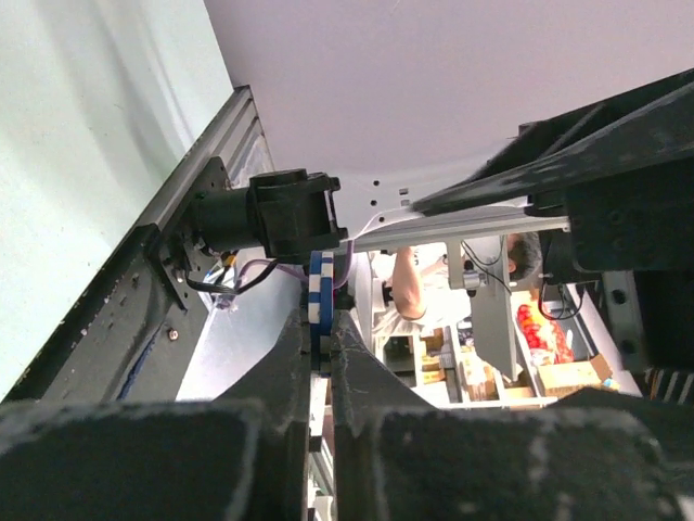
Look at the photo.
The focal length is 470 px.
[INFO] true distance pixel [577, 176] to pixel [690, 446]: 0.08 metres
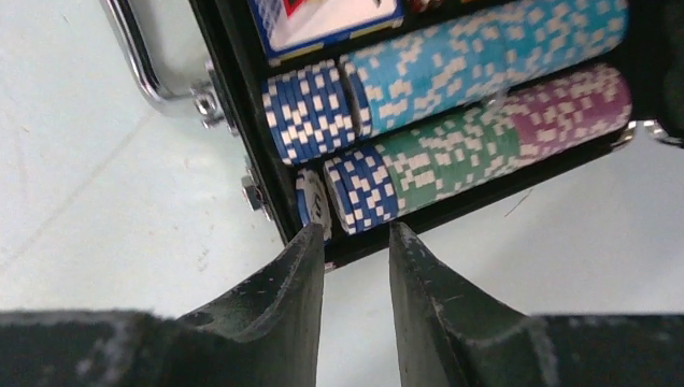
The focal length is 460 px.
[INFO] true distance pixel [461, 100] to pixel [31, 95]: 0.19 metres
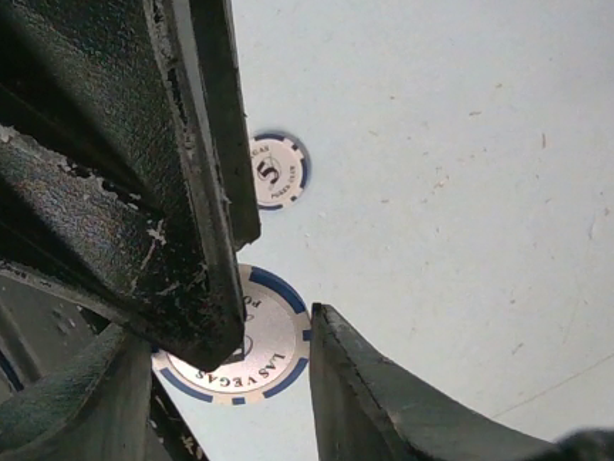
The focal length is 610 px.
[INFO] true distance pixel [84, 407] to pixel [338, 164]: 0.26 metres
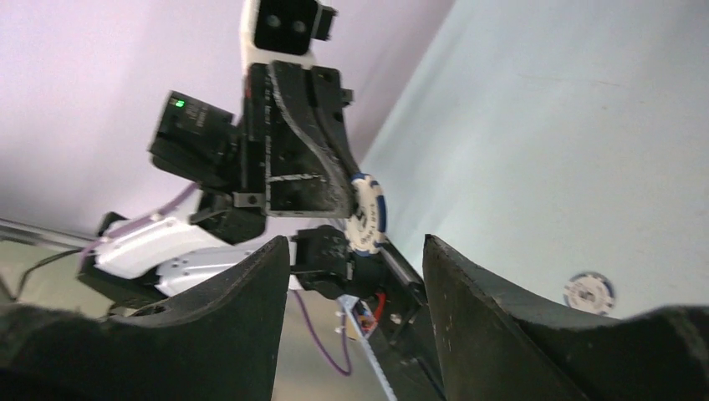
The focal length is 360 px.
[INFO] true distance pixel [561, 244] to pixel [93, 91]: 0.71 metres
